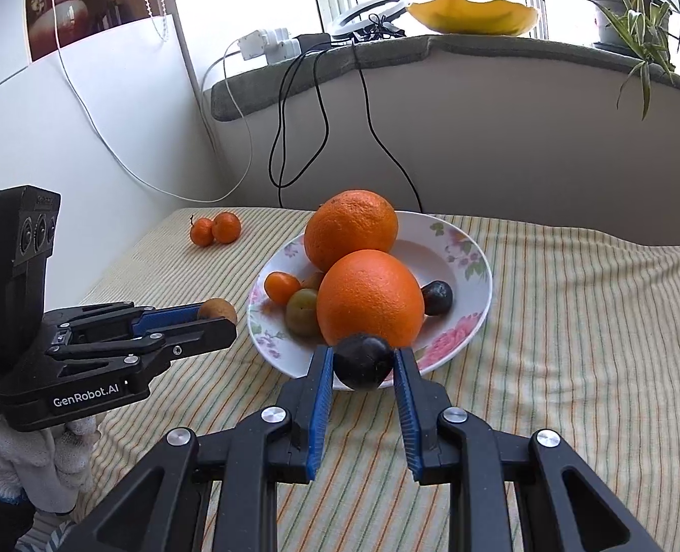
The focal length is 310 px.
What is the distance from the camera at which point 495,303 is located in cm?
21.4

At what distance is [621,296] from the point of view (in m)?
0.177

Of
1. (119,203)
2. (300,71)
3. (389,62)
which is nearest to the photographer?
(389,62)

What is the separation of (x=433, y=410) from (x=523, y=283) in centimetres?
18.8

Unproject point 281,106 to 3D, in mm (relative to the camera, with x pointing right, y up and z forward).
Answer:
(-100, 277, 456)

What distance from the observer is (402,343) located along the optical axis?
0.163 m

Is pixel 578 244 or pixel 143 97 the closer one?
pixel 578 244

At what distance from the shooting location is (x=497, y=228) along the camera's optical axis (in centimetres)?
27.8

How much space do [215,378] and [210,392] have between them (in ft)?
0.046

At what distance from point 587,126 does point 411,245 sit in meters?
0.305

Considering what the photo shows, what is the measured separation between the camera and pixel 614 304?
0.175 m

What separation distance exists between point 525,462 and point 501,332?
0.150 metres

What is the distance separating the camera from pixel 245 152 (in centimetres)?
55.5

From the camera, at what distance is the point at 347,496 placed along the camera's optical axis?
0.136m

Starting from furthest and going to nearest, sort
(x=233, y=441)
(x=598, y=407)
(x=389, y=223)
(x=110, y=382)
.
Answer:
(x=389, y=223), (x=598, y=407), (x=110, y=382), (x=233, y=441)

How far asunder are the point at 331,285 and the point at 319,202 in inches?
15.79

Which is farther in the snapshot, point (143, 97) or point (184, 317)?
point (143, 97)

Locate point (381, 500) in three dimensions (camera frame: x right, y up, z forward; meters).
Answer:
(0.019, -0.116, 0.131)

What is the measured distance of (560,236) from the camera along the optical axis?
0.793 ft

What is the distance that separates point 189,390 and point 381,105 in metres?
0.412

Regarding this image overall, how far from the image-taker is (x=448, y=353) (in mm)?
159

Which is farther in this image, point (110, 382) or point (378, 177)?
point (378, 177)

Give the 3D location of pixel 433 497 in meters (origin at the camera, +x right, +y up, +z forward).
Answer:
(0.046, -0.113, 0.125)
